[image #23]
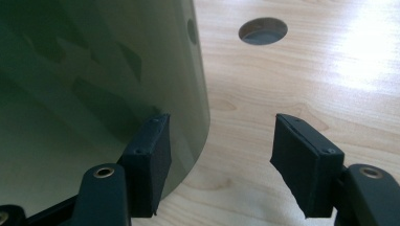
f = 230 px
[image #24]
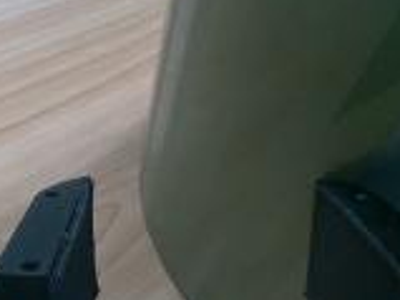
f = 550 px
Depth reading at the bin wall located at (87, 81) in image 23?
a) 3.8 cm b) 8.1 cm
b)
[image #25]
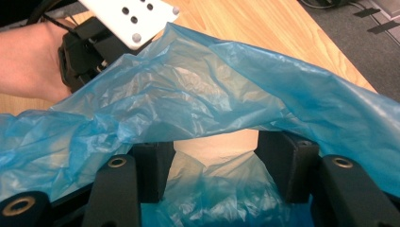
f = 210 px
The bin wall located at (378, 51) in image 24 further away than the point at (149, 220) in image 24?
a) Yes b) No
b)
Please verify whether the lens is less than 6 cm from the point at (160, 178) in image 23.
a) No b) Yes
a)
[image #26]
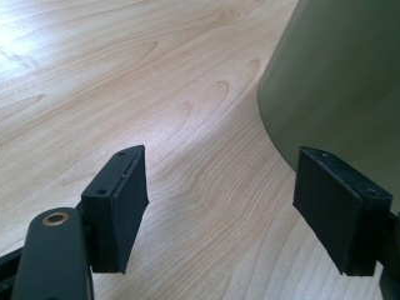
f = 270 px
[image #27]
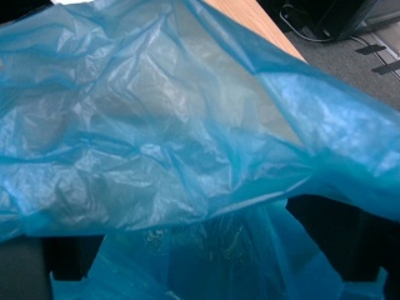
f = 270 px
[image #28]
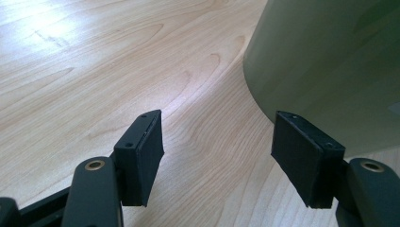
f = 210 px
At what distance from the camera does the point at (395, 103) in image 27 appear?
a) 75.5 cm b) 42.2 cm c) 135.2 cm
c)
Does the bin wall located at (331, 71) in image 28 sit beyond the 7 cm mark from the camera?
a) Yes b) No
a)
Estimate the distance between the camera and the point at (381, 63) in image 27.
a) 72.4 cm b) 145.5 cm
b)
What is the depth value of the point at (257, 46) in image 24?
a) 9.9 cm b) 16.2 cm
a)
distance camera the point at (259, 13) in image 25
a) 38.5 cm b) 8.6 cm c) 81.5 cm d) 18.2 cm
a)
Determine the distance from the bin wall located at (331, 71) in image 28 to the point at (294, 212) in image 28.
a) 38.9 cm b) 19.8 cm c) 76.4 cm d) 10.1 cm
d)
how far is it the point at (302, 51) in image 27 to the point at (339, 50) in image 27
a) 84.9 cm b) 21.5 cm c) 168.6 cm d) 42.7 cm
b)
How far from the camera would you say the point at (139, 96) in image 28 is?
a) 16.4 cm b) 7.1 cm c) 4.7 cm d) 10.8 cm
a)
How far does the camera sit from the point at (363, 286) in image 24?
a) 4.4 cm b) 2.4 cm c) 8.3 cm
c)
